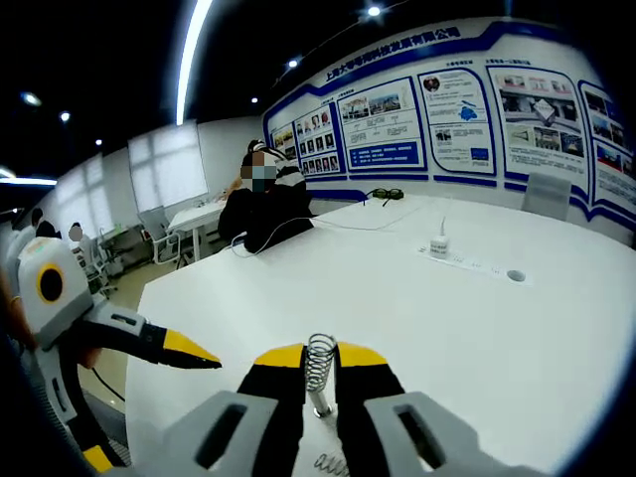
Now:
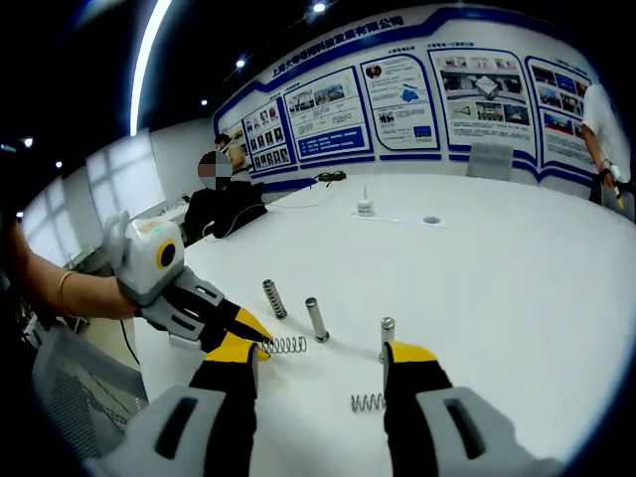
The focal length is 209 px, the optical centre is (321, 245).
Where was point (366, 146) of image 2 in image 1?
[420, 163]
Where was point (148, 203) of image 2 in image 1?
[188, 192]
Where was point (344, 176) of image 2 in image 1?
[401, 195]
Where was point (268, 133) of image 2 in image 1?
[319, 138]
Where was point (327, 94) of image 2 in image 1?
[382, 104]
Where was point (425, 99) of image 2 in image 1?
[484, 119]
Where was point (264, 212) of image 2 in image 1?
[309, 227]
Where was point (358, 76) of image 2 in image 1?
[415, 87]
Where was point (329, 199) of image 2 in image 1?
[390, 224]
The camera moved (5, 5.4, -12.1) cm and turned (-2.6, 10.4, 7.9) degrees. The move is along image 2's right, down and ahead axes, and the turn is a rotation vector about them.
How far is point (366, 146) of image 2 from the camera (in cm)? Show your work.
Same point in image 1: (420, 163)
Lens distortion: too large to triangulate
Estimated depth ≈ 217.9 cm
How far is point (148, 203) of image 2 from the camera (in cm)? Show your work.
Same point in image 1: (188, 192)
Lens distortion: too large to triangulate
Estimated depth ≈ 316.0 cm
